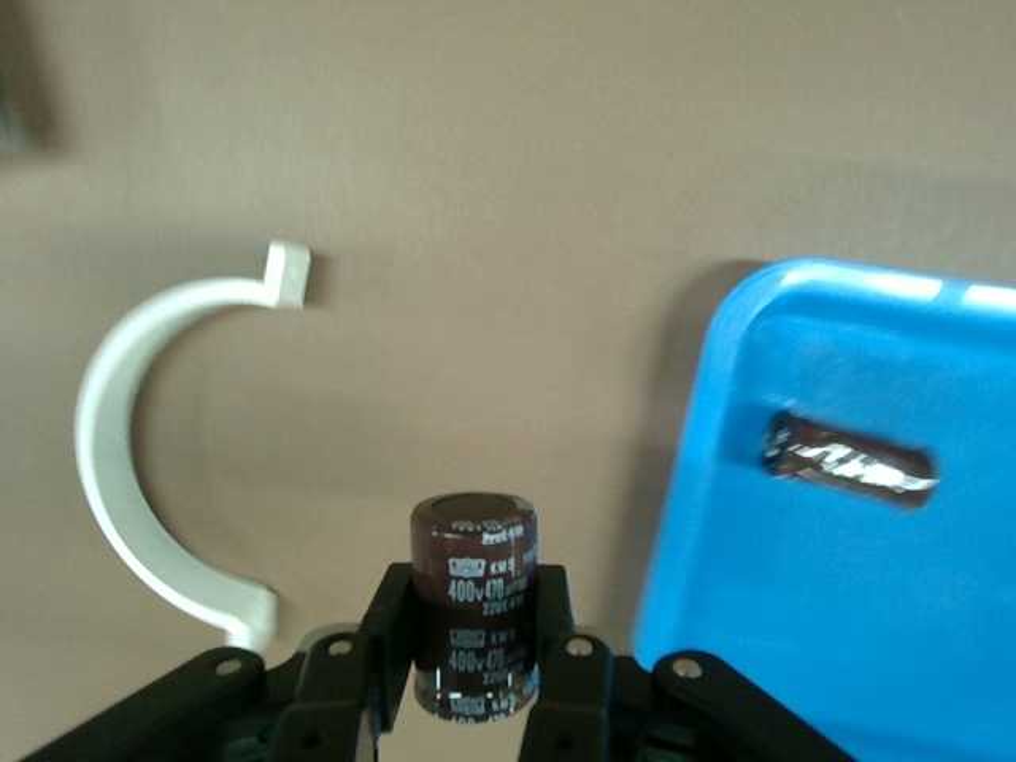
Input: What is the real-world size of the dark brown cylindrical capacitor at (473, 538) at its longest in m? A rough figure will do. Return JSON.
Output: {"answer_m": 0.05}
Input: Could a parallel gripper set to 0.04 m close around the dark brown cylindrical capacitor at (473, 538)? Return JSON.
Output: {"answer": true}
